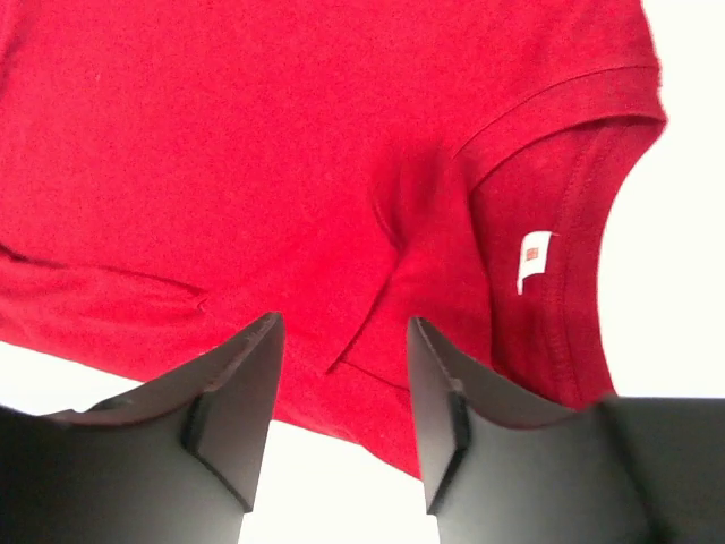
1. does the camera sit more than 30 cm from the spot at [434, 278]
(yes/no)
No.
2. What's the depth of the spot at [574, 138] in this frame? Answer in a sentence.
The spot at [574, 138] sits about 19.8 cm away.
3. Give the depth of the spot at [326, 456] relative to the camera. Tell me briefly.
About 29.7 cm from the camera.
4. Could you estimate how far the spot at [198, 400] is from the camera? Tell me briefly.
Looks like 7.9 cm.
5. whether the spot at [564, 379] is farther from the viewer than the spot at [99, 126]
(yes/no)
No.
